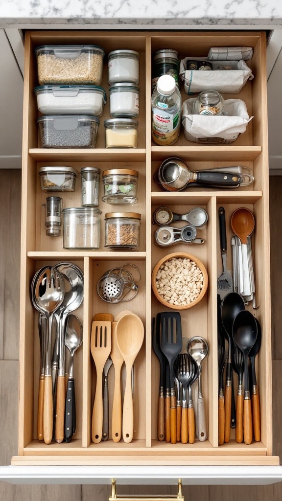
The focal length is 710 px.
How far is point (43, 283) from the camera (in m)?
1.586
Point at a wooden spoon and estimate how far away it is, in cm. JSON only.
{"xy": [129, 355], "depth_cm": 159.1}
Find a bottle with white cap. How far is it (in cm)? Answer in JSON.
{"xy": [165, 111], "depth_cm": 153.6}
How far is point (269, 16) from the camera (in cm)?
147.0
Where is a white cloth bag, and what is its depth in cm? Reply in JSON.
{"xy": [216, 122], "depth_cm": 156.1}
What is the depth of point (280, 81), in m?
1.656
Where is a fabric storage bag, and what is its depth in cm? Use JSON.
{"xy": [215, 77], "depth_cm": 159.6}
